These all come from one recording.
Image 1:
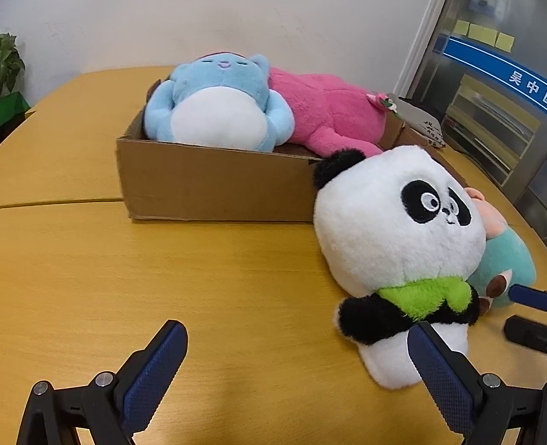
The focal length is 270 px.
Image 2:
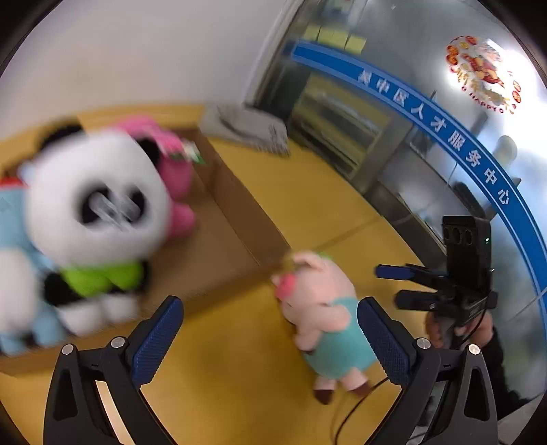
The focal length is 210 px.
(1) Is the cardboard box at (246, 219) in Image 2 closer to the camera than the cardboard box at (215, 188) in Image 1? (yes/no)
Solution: no
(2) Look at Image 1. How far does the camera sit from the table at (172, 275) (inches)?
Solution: 8.3 in
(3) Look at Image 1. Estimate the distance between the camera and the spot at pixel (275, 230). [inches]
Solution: 10.9 in
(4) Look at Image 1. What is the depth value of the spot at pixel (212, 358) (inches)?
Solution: 6.6 in
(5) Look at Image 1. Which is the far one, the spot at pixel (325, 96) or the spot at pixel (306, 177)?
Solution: the spot at pixel (325, 96)
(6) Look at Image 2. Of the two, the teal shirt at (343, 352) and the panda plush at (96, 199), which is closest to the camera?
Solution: the panda plush
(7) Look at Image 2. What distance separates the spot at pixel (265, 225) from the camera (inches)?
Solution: 11.2 in
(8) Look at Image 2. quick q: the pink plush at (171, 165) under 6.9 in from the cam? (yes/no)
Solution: no
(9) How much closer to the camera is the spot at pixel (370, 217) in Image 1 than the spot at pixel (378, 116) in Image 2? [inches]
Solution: 16.1 in
